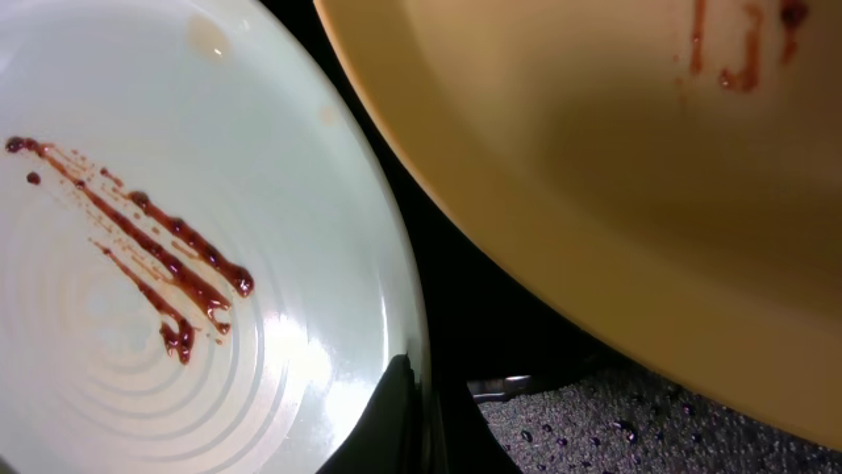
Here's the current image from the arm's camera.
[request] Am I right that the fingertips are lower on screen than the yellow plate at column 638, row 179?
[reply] yes
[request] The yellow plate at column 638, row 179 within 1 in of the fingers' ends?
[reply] no
